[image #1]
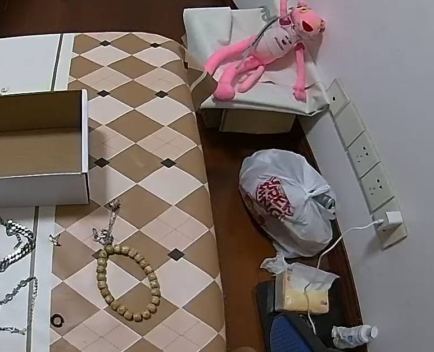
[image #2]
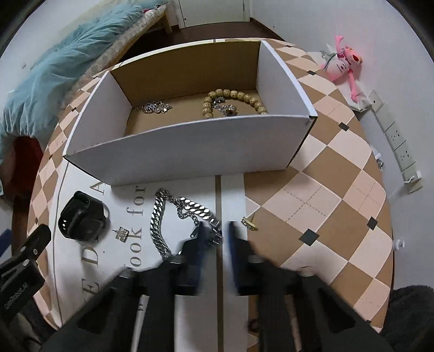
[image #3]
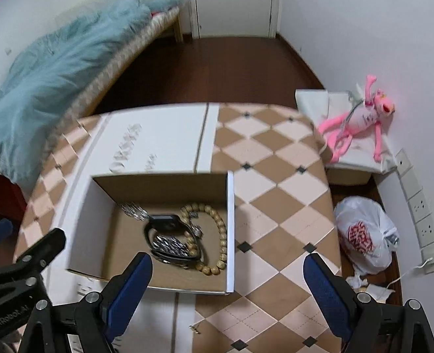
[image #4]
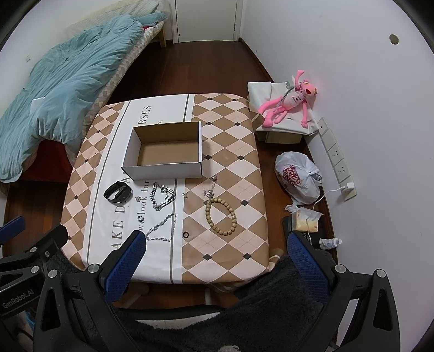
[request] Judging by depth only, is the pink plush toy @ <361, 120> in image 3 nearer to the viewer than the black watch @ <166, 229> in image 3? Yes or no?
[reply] No.
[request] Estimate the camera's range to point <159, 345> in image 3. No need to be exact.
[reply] Approximately 17cm.
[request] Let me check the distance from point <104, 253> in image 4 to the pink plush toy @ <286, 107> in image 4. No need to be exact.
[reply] Approximately 105cm.
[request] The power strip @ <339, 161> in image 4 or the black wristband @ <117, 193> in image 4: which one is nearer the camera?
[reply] The black wristband.
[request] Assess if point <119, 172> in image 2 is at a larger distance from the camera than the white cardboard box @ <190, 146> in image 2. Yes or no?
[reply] Yes.
